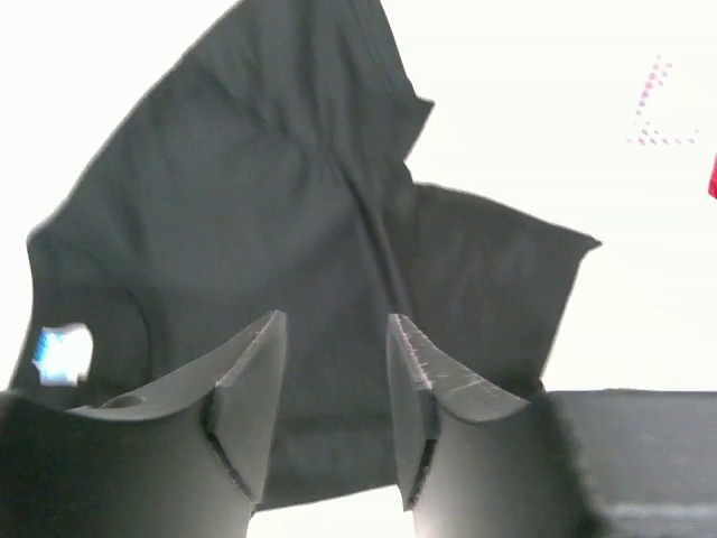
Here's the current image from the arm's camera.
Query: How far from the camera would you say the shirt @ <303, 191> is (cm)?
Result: 31.8
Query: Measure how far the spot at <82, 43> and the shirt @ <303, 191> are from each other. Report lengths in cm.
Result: 15.2
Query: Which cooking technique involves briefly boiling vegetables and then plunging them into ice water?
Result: Blanching
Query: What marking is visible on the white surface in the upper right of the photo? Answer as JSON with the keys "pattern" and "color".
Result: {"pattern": "dots", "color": "pink"}
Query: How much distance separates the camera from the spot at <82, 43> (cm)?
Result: 22.6
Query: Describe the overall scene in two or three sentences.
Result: A dark, wrinkled piece of fabric that looks like a garment lies spread on a bright white surface. Two dark gripper fingers reach in from the bottom of the view, and a bit of something red shows at the right edge.
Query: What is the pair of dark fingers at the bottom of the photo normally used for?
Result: Gripping and picking up objects
